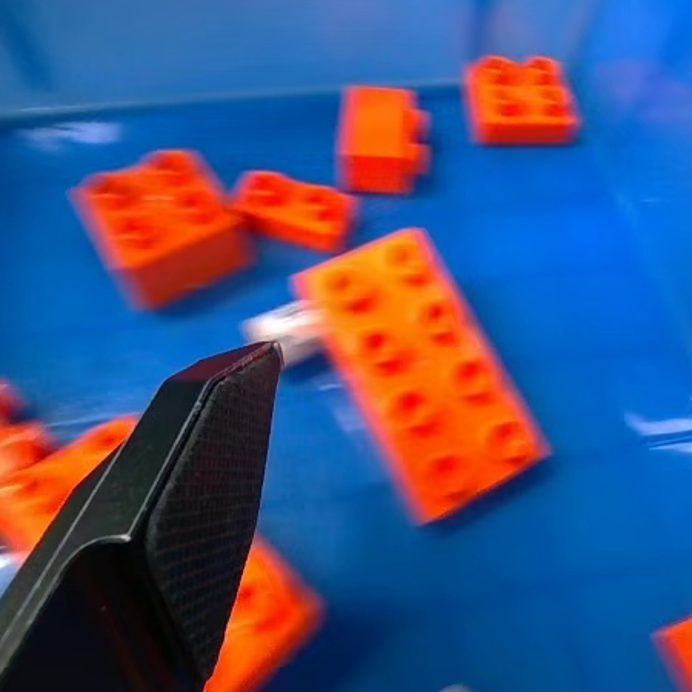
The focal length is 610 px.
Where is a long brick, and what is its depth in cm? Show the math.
Pixel: (417, 366)
Edge pixels: (358, 248), (485, 493)
Size in the image = √((485 − 358)² + (493 − 248)²) = 276 px
True size ≈ 6.6 cm
Depth = focal length × true size / size in the image = 610 × 6.6 / 276 = 14.6 cm
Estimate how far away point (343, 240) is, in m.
0.177
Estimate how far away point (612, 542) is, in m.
0.134
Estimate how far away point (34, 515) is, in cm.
11.5
